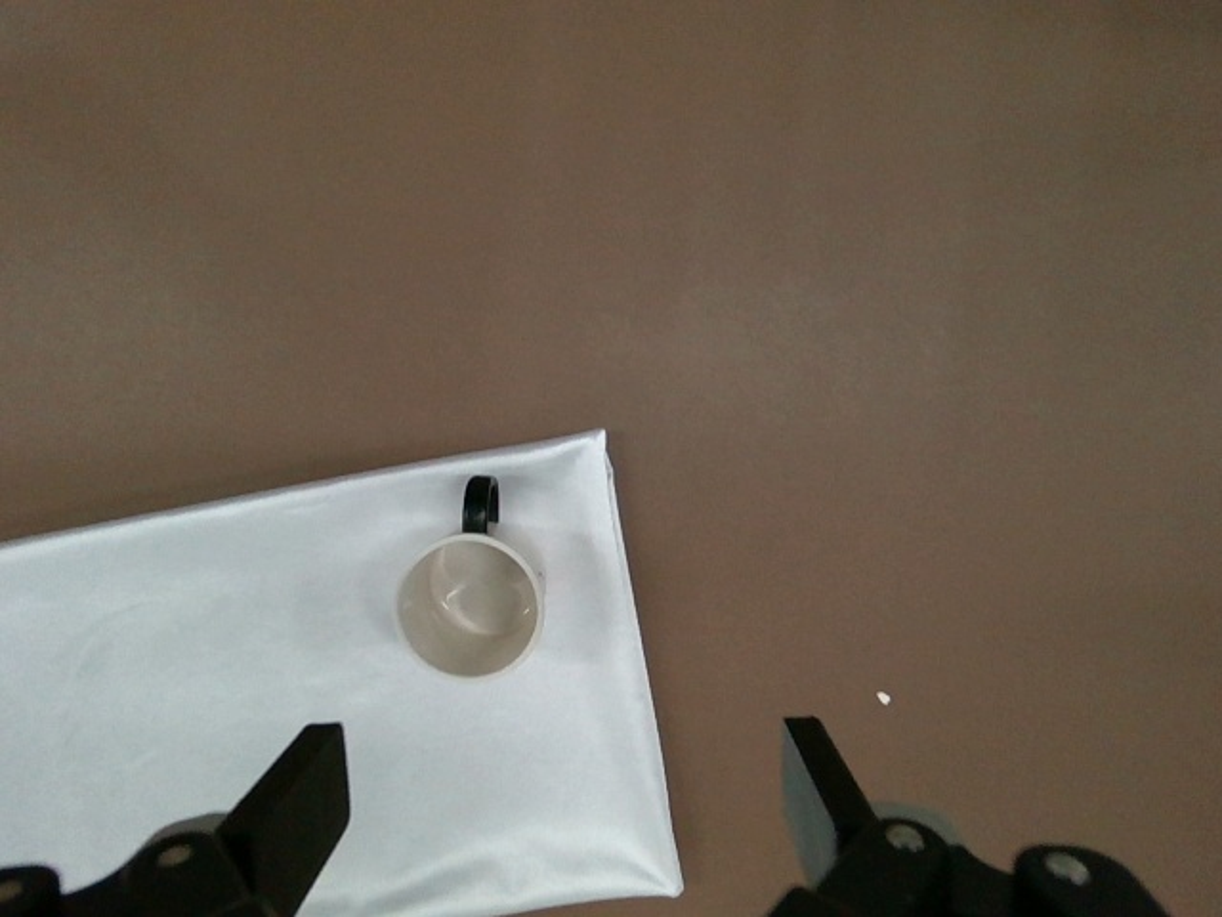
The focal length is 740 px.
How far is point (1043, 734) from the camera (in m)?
0.55
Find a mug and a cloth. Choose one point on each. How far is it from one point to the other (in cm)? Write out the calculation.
Mug: pixel (472, 593), depth ≈ 54.4 cm
Cloth: pixel (176, 640), depth ≈ 54.3 cm
Offset across the image ≈ 22.3 cm
Depth offset = 54.4 - 54.3 = 0.1 cm
Distance = √(offset across the image² + depth offset²) = √(22.3² + 0.1²) = 22.3 cm
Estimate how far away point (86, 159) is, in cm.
52.4
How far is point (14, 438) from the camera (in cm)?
53.8
